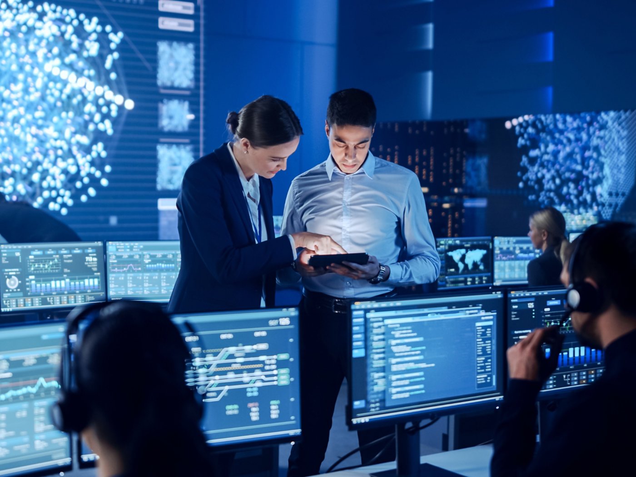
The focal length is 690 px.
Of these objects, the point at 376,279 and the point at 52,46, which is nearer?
the point at 376,279

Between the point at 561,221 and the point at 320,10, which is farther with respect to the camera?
the point at 320,10

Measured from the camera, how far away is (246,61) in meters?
5.66

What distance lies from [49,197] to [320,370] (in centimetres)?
341

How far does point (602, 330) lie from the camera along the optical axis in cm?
128

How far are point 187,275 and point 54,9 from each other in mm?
3557

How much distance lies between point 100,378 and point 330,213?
1.77m

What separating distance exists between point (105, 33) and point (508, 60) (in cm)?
300

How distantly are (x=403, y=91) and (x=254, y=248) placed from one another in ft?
13.0

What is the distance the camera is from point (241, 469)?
182cm

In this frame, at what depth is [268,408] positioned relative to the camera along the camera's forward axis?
65.7 inches

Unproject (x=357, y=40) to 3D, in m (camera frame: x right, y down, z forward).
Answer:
(0.35, -1.75, 6.09)

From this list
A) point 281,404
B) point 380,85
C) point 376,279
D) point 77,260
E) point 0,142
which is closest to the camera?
point 281,404

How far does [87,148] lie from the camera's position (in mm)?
5102

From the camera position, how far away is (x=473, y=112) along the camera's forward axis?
5301 mm

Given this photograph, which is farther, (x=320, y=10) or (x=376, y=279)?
(x=320, y=10)

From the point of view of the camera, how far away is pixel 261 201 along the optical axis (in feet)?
7.84

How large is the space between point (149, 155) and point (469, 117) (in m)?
2.48

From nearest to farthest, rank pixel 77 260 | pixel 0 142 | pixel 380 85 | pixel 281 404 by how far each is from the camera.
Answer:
pixel 281 404 < pixel 77 260 < pixel 0 142 < pixel 380 85

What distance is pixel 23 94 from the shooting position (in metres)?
4.88

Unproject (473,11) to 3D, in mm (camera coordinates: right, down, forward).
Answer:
(1187, -1740, 5273)

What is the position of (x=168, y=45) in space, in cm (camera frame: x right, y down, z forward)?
(-117, -151, 539)

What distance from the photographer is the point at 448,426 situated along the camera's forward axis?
2277 millimetres
